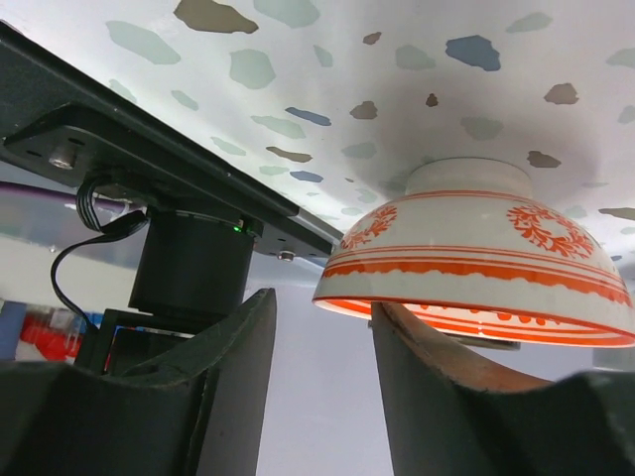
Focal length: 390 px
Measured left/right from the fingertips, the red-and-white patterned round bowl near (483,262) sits 0.043 m right.
